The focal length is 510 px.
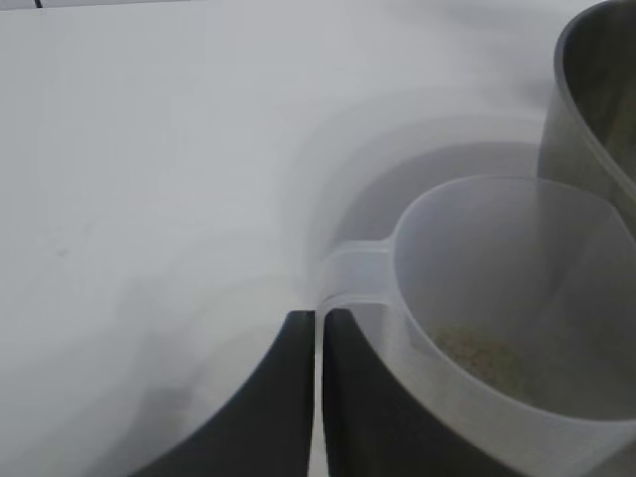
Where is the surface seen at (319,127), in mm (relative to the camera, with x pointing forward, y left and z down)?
(283, 1, -56)

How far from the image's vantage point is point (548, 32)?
388 millimetres

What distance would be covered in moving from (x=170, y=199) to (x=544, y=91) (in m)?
0.241

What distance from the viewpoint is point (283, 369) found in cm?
9.2

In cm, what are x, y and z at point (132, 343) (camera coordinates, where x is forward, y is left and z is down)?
(18.7, 6.8, 4.1)

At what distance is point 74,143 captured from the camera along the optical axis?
25.4 cm

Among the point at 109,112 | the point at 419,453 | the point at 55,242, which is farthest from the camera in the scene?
the point at 109,112

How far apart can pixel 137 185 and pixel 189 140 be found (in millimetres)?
40

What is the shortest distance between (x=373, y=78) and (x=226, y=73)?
0.090 metres

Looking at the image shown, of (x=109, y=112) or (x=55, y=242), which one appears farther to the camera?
(x=109, y=112)

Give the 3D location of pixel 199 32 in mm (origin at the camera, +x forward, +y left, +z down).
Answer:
(341, 80, -129)

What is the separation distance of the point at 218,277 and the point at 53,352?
0.063 metres

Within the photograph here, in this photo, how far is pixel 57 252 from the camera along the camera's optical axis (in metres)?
0.209

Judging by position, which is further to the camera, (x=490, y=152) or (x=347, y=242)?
(x=490, y=152)

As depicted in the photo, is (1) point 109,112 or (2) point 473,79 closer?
(1) point 109,112

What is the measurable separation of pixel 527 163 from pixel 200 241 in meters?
0.178

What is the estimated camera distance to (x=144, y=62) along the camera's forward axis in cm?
30.9

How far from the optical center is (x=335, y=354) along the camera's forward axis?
3.83 inches

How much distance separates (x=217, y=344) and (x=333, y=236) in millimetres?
72

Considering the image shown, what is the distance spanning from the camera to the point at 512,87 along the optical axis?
32.8 cm

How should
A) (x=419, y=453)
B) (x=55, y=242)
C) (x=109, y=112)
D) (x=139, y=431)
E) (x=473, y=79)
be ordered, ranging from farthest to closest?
(x=473, y=79) > (x=109, y=112) > (x=55, y=242) > (x=139, y=431) > (x=419, y=453)

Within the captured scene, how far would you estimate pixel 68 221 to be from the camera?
8.66 inches

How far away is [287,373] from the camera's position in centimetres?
9.1
